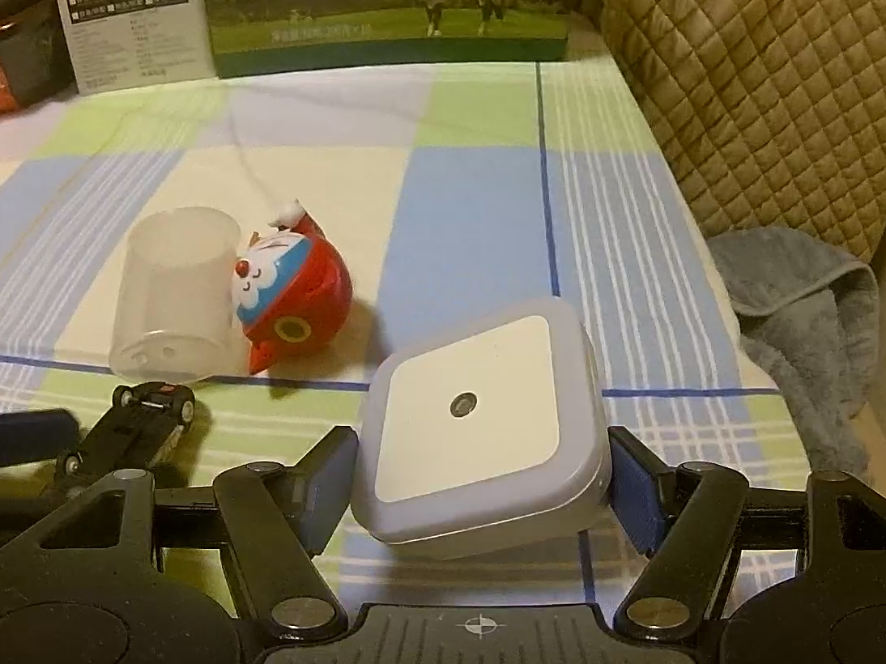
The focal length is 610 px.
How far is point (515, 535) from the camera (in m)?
0.116
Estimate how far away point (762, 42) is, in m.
0.503
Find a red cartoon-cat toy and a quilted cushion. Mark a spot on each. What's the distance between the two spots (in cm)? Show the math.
Red cartoon-cat toy: pixel (289, 278), depth ~ 19.8 cm
Quilted cushion: pixel (771, 19), depth ~ 49.1 cm
Gap in the image plane ~ 42.8 cm
Depth gap = 49.1 - 19.8 = 29.3 cm
Total distance = sqrt(gap in the image plane**2 + depth gap**2) = sqrt(42.8**2 + 29.3**2) = 51.9 cm
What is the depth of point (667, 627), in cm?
5.4
